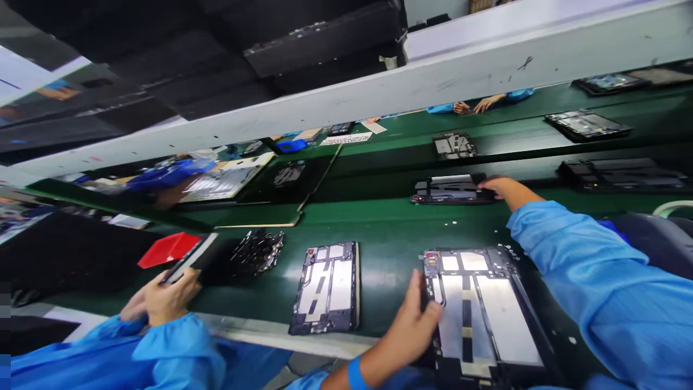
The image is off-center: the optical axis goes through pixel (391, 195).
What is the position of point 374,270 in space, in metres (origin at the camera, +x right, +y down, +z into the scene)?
(-0.046, 0.269, 0.466)

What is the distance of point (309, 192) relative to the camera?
0.740 metres

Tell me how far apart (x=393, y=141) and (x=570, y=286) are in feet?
2.975

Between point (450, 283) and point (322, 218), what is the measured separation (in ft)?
1.578

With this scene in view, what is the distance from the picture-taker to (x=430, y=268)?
1.147ft

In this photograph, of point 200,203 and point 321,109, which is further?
point 200,203

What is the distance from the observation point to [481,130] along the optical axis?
0.842m

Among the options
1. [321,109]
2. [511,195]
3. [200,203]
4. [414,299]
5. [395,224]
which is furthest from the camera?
[200,203]

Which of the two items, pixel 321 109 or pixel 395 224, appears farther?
pixel 395 224

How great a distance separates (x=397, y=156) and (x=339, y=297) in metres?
0.684

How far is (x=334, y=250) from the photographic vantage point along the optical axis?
0.503m

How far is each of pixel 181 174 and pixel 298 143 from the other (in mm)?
948

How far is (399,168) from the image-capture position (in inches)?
27.48

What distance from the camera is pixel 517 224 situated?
1.051 ft

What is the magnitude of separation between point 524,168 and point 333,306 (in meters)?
0.758

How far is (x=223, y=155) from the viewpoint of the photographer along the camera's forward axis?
1402 millimetres

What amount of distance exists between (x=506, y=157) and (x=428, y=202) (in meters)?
0.391

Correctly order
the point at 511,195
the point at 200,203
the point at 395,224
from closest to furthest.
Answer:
the point at 511,195
the point at 395,224
the point at 200,203

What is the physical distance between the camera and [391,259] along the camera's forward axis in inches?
18.70

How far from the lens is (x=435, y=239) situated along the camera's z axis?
483 mm

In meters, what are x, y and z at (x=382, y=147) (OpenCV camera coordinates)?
(-0.049, -0.330, 0.899)

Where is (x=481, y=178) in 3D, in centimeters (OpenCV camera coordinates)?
(30.5, -7.4, 58.2)
